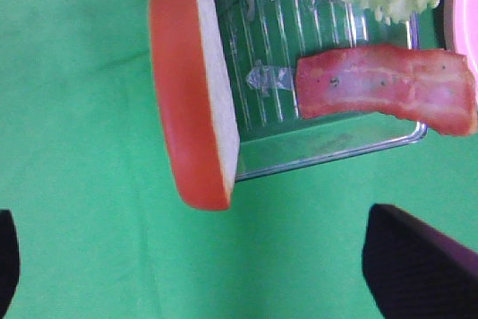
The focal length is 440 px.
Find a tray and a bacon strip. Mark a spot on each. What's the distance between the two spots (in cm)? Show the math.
Tray: pixel (276, 18), depth ≈ 28.6 cm
Bacon strip: pixel (425, 87), depth ≈ 23.8 cm
Gap across the image ≈ 8.5 cm
Depth gap = 28.6 - 23.8 = 4.8 cm
Distance = √(gap across the image² + depth gap²) = √(8.5² + 4.8²) = 9.8 cm
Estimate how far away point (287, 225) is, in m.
0.319
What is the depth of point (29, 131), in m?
0.298
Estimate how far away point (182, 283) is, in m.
0.328
